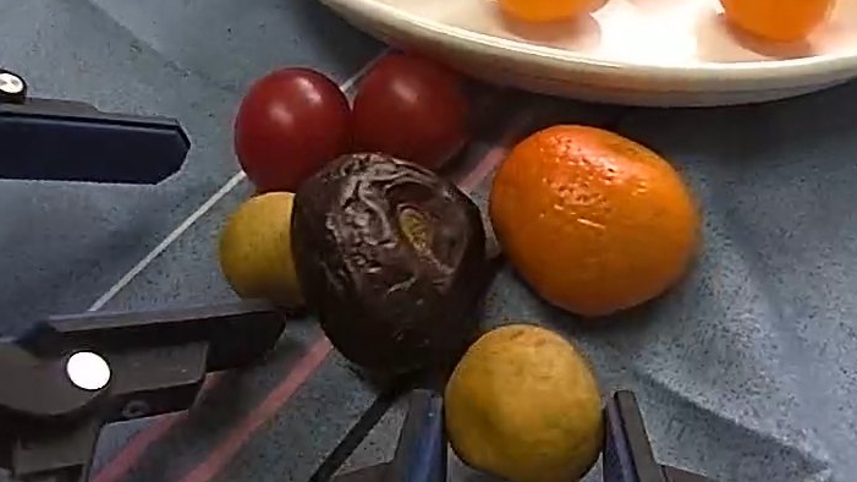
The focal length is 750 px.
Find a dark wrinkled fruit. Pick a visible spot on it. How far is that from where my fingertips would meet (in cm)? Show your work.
Where the fingertips would meet: pixel (532, 431), depth ≈ 12.9 cm
Dark wrinkled fruit: pixel (388, 244), depth ≈ 13.7 cm
Ahead = object depth − fingertip depth = 13.7 − 12.9 = 0.8 cm
Right of the fingertips ≈ -2.6 cm
Down from the fingertips ≈ -3.3 cm
Straight-line distance = √(ahead² + right² + down²) = √(0.8² + (-2.6)² + (-3.3)²) = 4.3 cm
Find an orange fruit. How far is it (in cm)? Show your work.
Position in the image: (592, 215)
Opposite edges: (550, 128), (638, 304)
Apparent size = √((638 − 550)² + (304 − 128)²) = 197 px
Physical size ≈ 4.0 cm
Distance from the camera = focal length × physical size ÷ apparent size = 750 × 4.0 ÷ 197 = 15.2 cm
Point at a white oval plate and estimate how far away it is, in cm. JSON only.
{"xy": [659, 39], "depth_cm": 21.1}
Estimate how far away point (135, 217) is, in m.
0.178
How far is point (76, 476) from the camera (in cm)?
9.3
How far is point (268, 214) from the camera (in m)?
0.154
